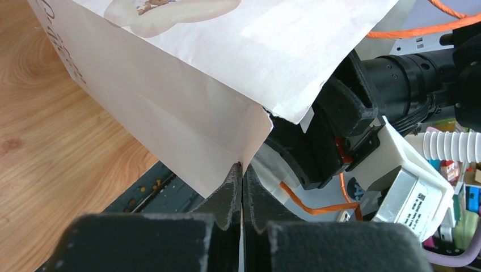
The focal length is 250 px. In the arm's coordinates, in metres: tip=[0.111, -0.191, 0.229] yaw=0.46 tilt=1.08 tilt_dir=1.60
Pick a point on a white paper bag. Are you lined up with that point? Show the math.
White paper bag: at (184, 63)
Where the gripper would land if lowered vertically: (138, 155)
Gap right in the picture ≈ -0.042 m, after correcting for the viewing angle (in raw pixels, the point is right of the landing spot)
Gap up in the picture ≈ 0.052 m
Picture right, in the arm's axes = (cos(yaw), sin(yaw)) = (cos(0.46), sin(0.46)) = (0.896, 0.444)
Picture up, in the arm's axes = (-sin(yaw), cos(yaw)) = (-0.444, 0.896)
Move = gap right * picture right + gap up * picture up = -0.042 * (0.896, 0.444) + 0.052 * (-0.444, 0.896) = (-0.061, 0.028) m
Target = tip + move = (0.111, -0.191) + (-0.061, 0.028) = (0.050, -0.163) m
Length of the move = sqrt((-0.061)^2 + 0.028^2) = 0.067 m
Lined up (within 0.02 m)? 0.067 >= 0.02, so no
